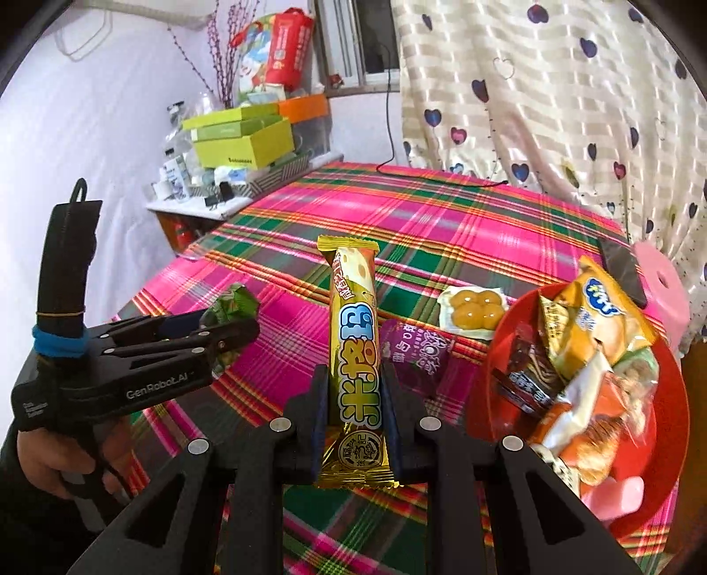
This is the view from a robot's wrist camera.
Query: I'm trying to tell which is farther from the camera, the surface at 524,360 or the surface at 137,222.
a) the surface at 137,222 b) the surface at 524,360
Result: a) the surface at 137,222
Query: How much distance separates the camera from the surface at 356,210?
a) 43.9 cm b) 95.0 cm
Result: a) 43.9 cm
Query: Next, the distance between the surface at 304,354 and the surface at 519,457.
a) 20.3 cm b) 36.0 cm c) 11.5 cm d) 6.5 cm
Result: a) 20.3 cm
